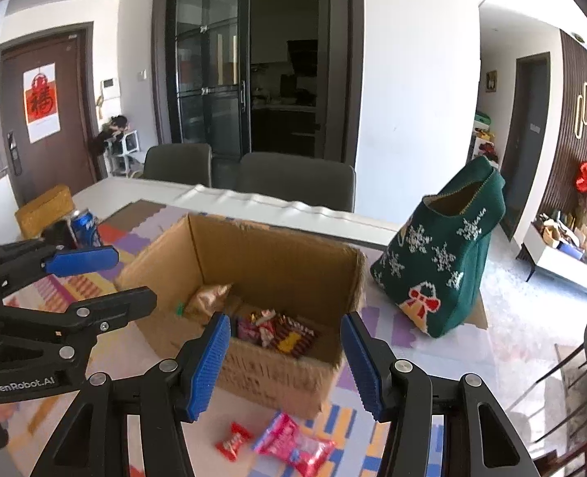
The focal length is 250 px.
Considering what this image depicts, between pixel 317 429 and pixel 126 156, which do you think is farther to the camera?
pixel 126 156

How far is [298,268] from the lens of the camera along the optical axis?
11.77 inches

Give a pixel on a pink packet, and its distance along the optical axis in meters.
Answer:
(296, 444), 0.191 meters

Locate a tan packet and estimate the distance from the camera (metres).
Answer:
(210, 299), 0.329 metres

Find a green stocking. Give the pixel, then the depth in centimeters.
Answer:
(442, 262), 28.9 centimeters

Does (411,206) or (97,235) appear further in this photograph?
(411,206)

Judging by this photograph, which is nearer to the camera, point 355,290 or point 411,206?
point 355,290

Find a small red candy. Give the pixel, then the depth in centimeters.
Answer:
(233,442), 19.6 centimeters

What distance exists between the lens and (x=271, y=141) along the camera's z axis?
11.274 feet

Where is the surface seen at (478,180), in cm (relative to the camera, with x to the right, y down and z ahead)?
(24.6, -7.9, 26.3)

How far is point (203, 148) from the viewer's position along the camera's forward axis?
2.898 ft

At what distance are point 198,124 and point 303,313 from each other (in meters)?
1.828

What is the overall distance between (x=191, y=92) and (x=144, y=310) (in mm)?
1954

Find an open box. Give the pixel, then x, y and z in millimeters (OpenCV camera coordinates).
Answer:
(265, 253), at (-33, 19, 304)

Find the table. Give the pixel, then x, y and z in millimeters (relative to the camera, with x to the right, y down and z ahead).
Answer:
(241, 208), at (-139, -80, 661)

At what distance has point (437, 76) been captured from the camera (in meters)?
0.891

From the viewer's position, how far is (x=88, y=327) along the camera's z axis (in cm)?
8.3

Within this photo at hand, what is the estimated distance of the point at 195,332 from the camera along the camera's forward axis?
17.8 cm

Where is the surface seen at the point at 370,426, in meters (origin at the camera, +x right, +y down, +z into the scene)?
(0.092, 0.217, 0.225)

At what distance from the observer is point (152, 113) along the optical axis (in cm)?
162.6

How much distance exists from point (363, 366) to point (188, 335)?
15.7cm

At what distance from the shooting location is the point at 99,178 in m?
1.828

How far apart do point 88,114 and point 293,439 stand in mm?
2558
